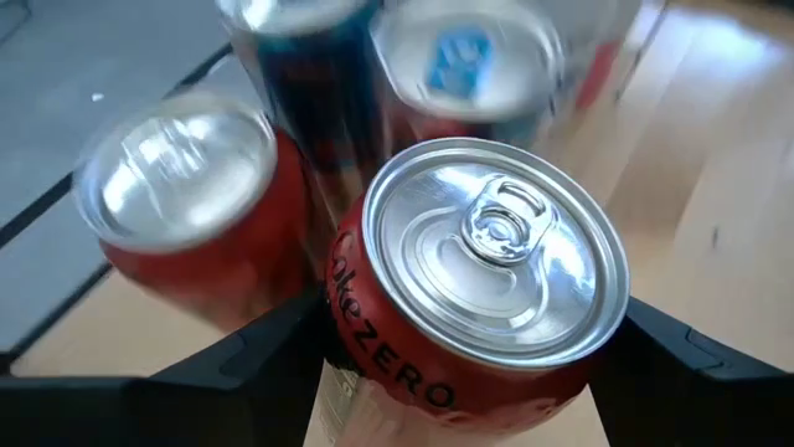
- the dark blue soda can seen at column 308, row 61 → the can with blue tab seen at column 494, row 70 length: 5.9cm
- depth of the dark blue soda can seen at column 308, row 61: 12.8cm
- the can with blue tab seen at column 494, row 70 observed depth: 10.9cm
